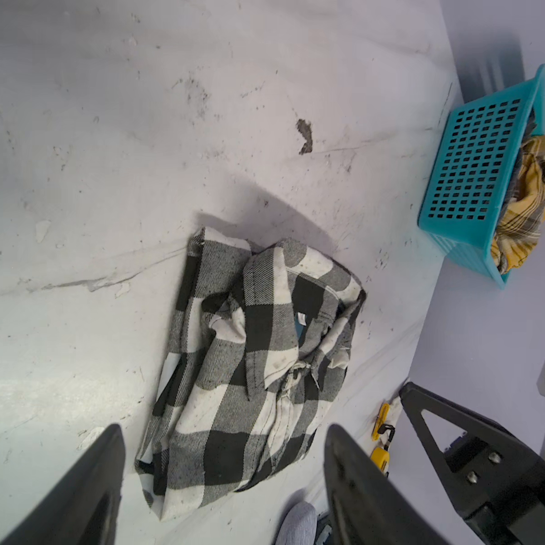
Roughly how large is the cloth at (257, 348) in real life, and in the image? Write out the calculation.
Actual size ≈ 18.8 cm
Endpoints: (221, 497), (284, 239)
Size in the image = √((284 − 221)² + (497 − 239)²) = 266 px
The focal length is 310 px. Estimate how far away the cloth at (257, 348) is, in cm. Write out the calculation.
Depth = focal length × actual size ÷ size in the image = 310 × 18.8 ÷ 266 = 21.9 cm
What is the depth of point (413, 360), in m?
0.714
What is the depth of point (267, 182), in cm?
25.9
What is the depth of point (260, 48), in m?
0.225
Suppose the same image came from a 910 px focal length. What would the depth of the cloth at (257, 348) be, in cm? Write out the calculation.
Depth = focal length × actual size ÷ size in the image = 910 × 18.8 ÷ 266 = 64.3 cm
